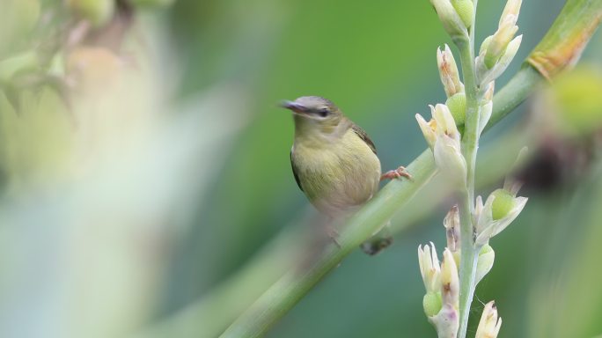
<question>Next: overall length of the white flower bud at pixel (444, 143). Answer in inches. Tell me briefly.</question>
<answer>About 1.3 inches.</answer>
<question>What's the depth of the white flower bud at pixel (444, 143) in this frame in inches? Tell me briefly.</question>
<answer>About 20.9 inches from the camera.</answer>
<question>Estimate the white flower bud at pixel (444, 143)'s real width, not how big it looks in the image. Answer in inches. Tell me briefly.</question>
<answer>My estimate is 0.5 inches.</answer>
